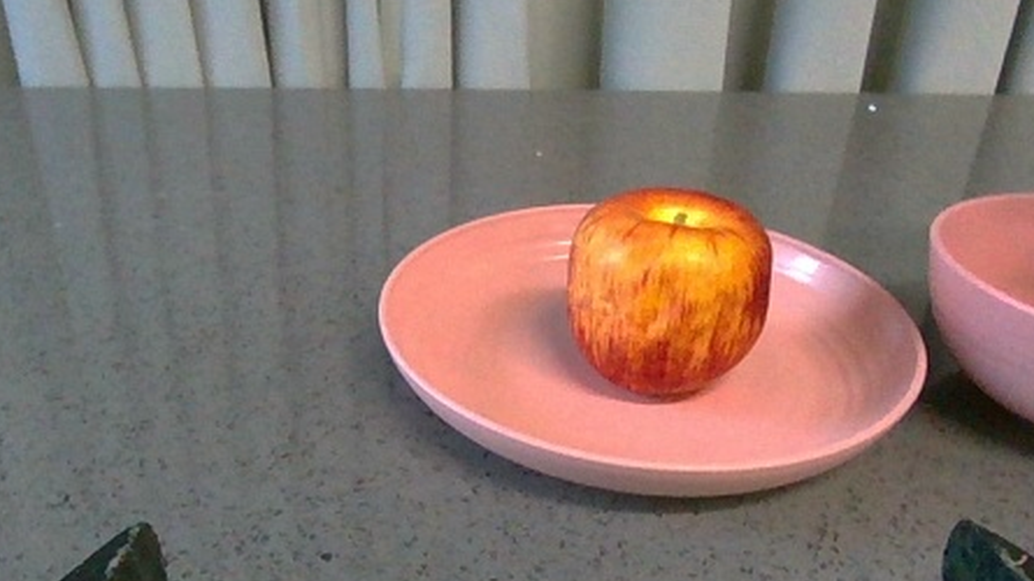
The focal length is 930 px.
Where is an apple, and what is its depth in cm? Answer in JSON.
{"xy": [670, 263], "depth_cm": 29.1}
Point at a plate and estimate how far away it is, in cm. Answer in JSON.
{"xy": [472, 317], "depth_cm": 37.2}
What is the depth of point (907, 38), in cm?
70.9
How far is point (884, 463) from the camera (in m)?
0.31
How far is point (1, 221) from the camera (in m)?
0.48
